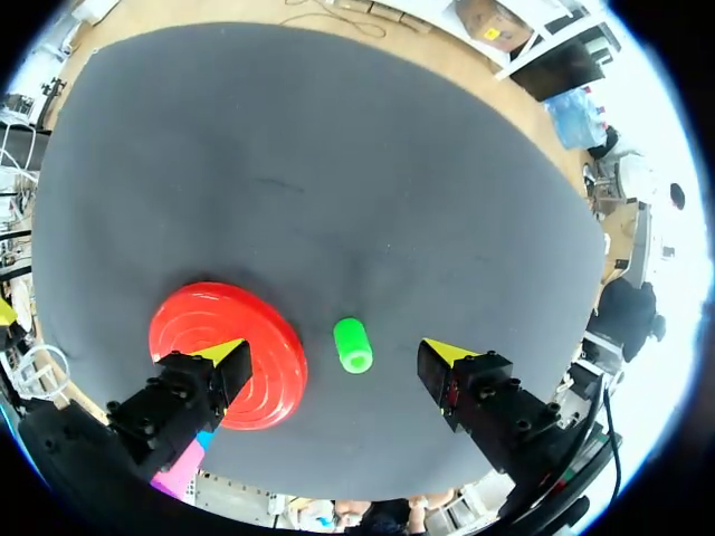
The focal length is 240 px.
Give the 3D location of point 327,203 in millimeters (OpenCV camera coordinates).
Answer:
(-13, -47, 193)

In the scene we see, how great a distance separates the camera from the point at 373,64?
17.4 cm

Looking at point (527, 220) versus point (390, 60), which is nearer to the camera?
point (390, 60)

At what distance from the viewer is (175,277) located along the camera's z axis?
0.19 meters

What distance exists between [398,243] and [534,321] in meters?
0.25

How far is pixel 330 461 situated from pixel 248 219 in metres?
0.33

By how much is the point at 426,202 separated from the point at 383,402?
21.9 centimetres

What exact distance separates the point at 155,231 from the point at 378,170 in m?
0.22

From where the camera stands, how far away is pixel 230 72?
160 millimetres

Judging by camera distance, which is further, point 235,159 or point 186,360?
point 235,159

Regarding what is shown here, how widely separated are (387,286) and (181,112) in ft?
0.89

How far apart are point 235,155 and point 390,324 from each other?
0.21 meters

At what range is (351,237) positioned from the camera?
199mm

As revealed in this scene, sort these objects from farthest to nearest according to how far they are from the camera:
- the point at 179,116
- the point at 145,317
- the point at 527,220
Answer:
the point at 527,220, the point at 145,317, the point at 179,116

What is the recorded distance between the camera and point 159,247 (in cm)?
18.0

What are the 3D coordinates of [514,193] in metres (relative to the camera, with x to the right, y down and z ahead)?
(0.196, -0.076, 0.210)

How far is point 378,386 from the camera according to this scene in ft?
0.75

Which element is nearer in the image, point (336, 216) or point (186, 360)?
point (186, 360)

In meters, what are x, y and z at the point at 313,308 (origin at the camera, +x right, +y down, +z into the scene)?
(-0.026, 0.043, 0.206)

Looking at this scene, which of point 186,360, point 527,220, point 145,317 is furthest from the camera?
point 527,220

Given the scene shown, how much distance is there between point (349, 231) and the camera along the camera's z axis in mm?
199

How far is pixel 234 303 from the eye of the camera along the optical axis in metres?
0.18

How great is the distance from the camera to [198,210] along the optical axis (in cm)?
18.1
